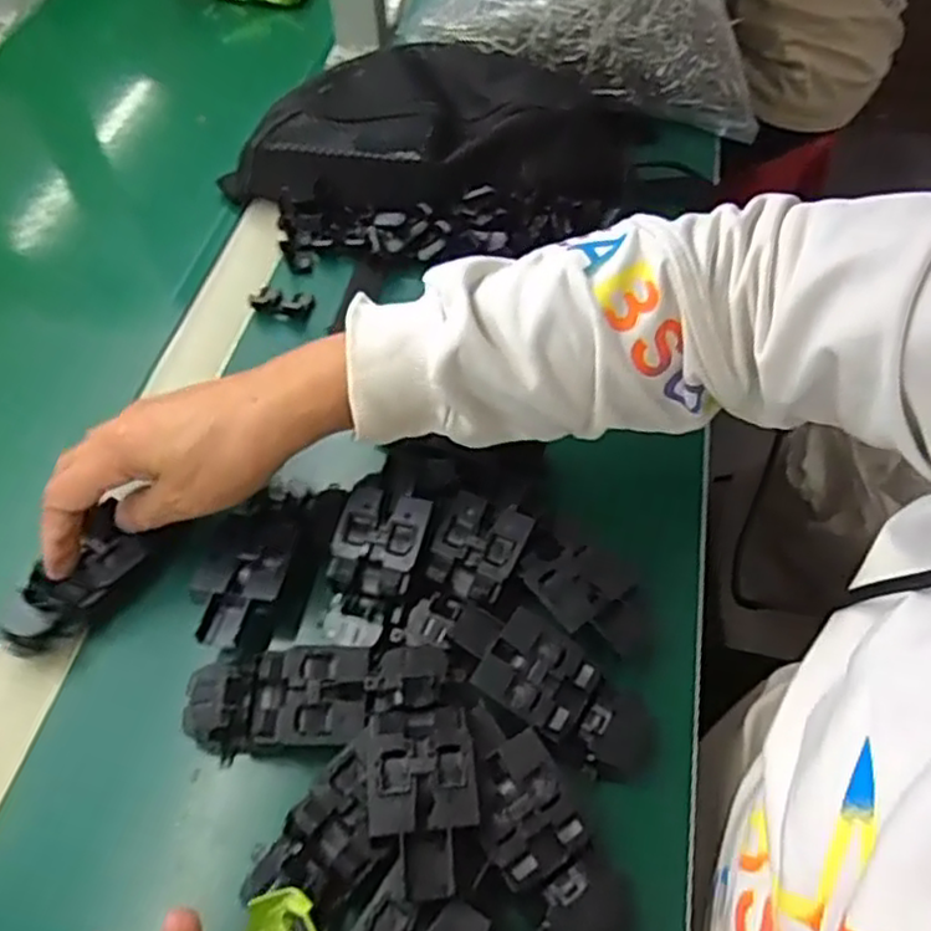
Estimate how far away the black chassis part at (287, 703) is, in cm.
37.2
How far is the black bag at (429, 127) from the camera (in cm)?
61.3
